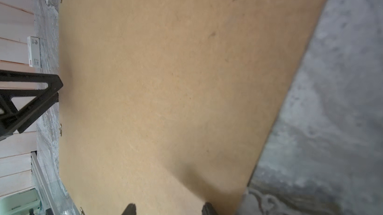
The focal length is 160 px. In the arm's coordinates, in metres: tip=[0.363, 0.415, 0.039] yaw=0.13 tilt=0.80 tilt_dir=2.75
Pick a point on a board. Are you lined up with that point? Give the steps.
Board: pixel (161, 94)
Spot straight below the gripper: (186, 197)
Gap right in the picture ≈ -0.017 m
Gap up in the picture ≈ 0.067 m
Picture right, in the arm's axes = (cos(yaw), sin(yaw)) = (cos(0.13), sin(0.13)) = (0.992, 0.130)
Picture up, in the arm's axes = (-sin(yaw), cos(yaw)) = (-0.130, 0.992)
Move = gap right · picture right + gap up · picture up = -0.017 · (0.992, 0.130) + 0.067 · (-0.130, 0.992) = (-0.026, 0.064) m
New position = tip + move = (0.363, 0.415) + (-0.026, 0.064) = (0.337, 0.479) m
Length of the move = √((-0.026)² + 0.064²) = 0.069 m
Lined up (within 0.02 m)? 0.069 ≥ 0.02, so no
